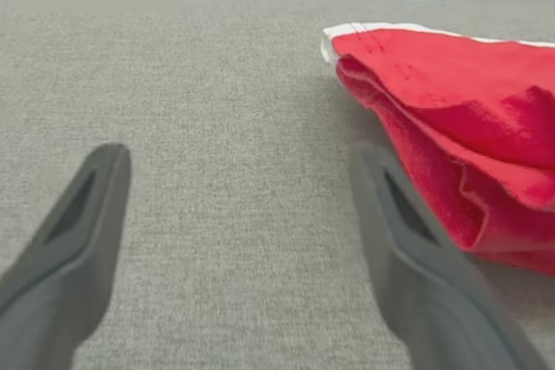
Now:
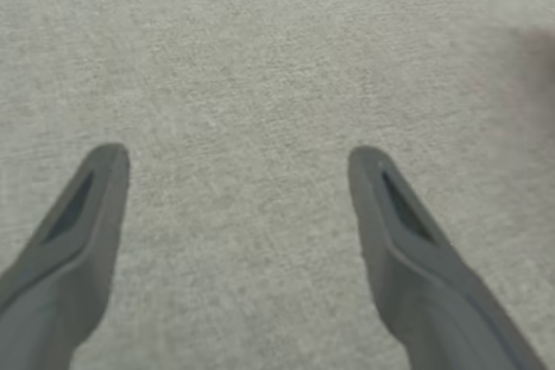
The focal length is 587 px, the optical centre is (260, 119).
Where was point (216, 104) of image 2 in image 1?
hidden
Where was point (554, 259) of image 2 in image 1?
out of view
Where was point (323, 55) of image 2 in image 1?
out of view
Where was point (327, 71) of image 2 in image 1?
out of view
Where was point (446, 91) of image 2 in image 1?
out of view
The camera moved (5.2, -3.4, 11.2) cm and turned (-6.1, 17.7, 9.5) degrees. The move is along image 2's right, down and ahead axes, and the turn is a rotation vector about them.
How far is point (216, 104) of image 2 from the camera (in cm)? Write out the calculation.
In image 1: hidden, so can't triangulate
Estimated depth ≈ 19.1 cm
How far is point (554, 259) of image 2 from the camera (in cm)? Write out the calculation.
In image 1: out of view, so can't triangulate
Estimated depth ≈ 15.8 cm
